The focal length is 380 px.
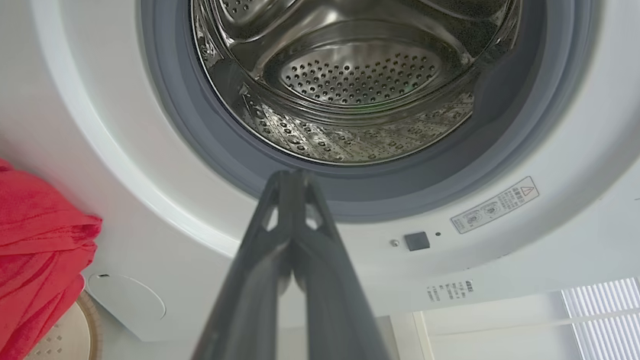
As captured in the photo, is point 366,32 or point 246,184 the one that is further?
point 366,32

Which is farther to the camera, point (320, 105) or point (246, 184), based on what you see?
point (320, 105)

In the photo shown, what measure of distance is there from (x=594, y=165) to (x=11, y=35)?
509 mm

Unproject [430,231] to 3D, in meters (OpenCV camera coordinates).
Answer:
(0.114, 0.053, 0.403)

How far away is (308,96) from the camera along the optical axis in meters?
0.75

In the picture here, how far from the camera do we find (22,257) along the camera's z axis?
1.122ft

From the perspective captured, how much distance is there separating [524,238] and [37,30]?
475mm

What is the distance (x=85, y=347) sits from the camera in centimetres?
39.5

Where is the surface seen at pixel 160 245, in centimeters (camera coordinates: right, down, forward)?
(-18.7, 7.7, 43.3)

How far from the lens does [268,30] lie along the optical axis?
67.1cm

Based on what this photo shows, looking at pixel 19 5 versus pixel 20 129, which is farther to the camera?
pixel 20 129

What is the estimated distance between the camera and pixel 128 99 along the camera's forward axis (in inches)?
13.49

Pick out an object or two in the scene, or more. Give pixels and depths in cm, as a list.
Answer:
- drum (355, 33): 66.1 cm

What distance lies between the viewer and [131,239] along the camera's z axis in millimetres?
434

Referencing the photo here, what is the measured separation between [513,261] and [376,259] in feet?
0.45

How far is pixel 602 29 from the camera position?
0.27 metres

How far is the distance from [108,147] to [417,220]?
0.32m

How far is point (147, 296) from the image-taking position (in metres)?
0.51
